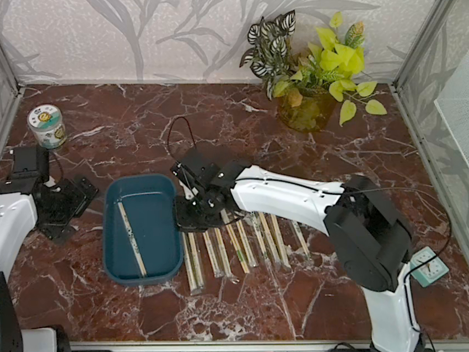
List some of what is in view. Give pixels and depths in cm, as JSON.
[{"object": "potted green plant", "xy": [305, 87], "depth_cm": 98.8}, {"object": "small printed tin can", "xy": [46, 121], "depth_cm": 103.5}]
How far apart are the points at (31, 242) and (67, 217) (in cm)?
21.4
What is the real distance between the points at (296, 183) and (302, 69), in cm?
43.0
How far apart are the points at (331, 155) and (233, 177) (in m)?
0.501
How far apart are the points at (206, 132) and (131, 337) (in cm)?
53.2
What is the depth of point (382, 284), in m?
0.512
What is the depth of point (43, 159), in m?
0.735
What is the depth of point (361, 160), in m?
1.056
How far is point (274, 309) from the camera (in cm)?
82.5
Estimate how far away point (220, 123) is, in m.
1.133
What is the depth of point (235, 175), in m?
0.675
